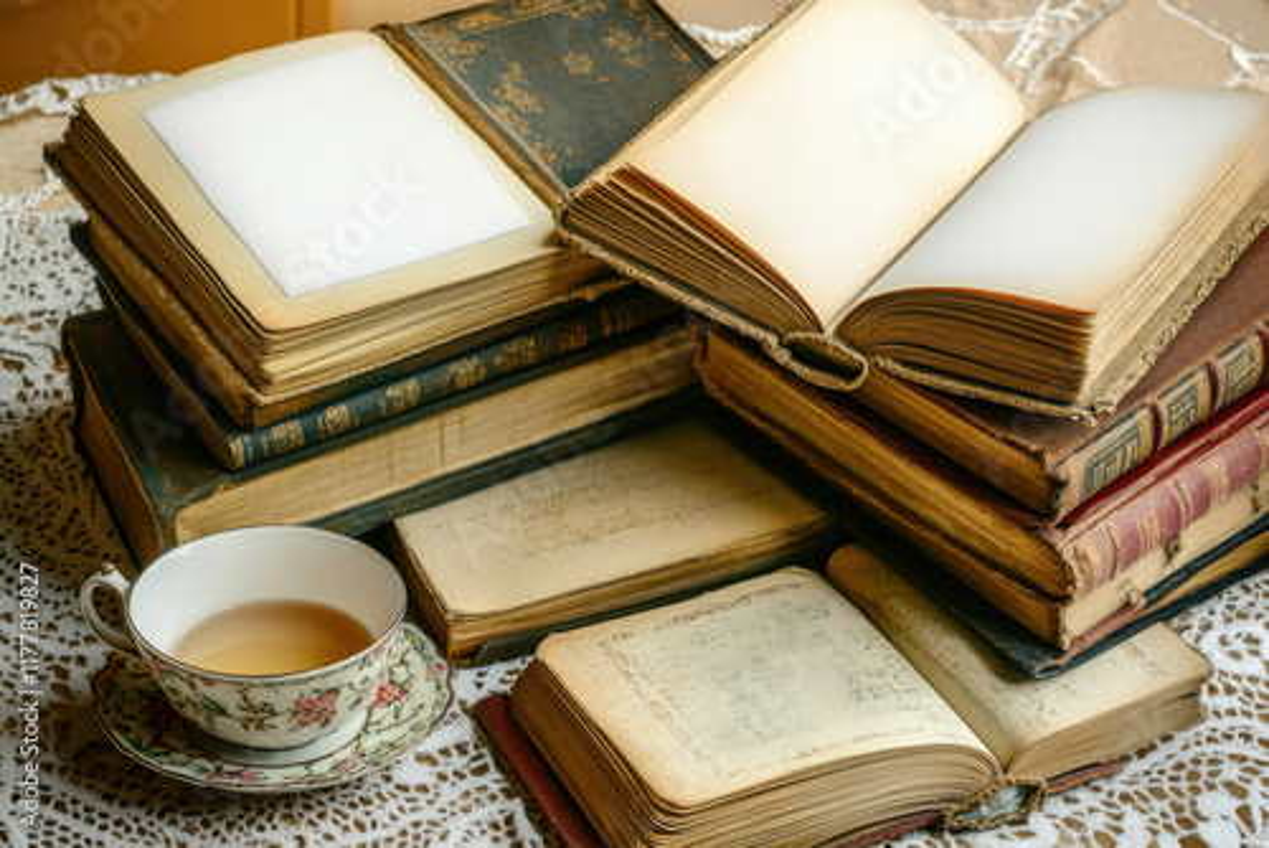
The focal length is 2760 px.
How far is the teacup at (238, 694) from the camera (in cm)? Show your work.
Edges: (80, 608), (407, 608)
Actual size ≈ 12.4 cm
Apparent size = 407 − 80 = 327 px
Depth = focal length × actual size ÷ apparent size = 2760 × 12.4 ÷ 327 = 104.7 cm
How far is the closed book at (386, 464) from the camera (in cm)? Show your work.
Edges: (71, 372), (693, 384)
Actual size ≈ 25.8 cm
Apparent size = √((693 − 71)² + (384 − 372)²) = 622 px
Depth = focal length × actual size ÷ apparent size = 2760 × 25.8 ÷ 622 = 114.5 cm
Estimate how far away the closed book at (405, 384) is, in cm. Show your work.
Edges: (71, 244), (672, 316)
Actual size ≈ 24.6 cm
Apparent size = √((672 − 71)² + (316 − 244)²) = 605 px
Depth = focal length × actual size ÷ apparent size = 2760 × 24.6 ÷ 605 = 112.2 cm
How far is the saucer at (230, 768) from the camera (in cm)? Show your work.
Edges: (99, 729), (453, 693)
Actual size ≈ 13.5 cm
Apparent size = √((453 − 99)² + (729 − 693)²) = 356 px
Depth = focal length × actual size ÷ apparent size = 2760 × 13.5 ÷ 356 = 104.7 cm
